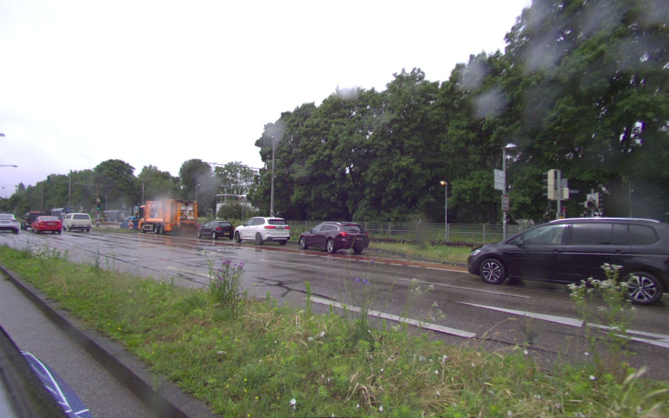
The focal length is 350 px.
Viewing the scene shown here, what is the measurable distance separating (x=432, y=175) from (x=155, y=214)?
1054 inches

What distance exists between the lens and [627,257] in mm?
6772

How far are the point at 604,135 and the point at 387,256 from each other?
13.6 metres

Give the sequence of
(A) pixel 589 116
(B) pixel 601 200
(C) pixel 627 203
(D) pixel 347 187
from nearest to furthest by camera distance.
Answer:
(A) pixel 589 116
(C) pixel 627 203
(B) pixel 601 200
(D) pixel 347 187

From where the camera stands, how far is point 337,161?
36.8 meters

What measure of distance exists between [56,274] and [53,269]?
956 millimetres

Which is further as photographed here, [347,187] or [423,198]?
[347,187]

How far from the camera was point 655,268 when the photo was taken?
6.65 m

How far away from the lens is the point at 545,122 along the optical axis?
21.2 m

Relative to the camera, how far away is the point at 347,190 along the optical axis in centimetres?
4196

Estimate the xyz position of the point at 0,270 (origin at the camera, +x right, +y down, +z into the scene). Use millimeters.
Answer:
(-8309, 1536, 8797)

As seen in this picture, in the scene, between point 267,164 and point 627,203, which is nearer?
point 627,203

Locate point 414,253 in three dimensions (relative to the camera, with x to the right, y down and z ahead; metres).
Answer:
(3.82, 1.99, 15.54)

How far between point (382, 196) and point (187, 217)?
18824 millimetres

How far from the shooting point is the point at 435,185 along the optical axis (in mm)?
35970

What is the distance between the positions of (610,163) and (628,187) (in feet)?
19.7

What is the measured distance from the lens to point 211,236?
1065 inches

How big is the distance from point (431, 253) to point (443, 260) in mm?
1440

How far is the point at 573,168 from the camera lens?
21669mm

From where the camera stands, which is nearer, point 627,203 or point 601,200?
point 627,203

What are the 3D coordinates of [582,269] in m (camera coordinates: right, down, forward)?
(5.28, 1.24, 7.24)

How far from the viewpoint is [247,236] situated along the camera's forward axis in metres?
22.9

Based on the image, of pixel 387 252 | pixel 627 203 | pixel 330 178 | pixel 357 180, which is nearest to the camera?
pixel 387 252
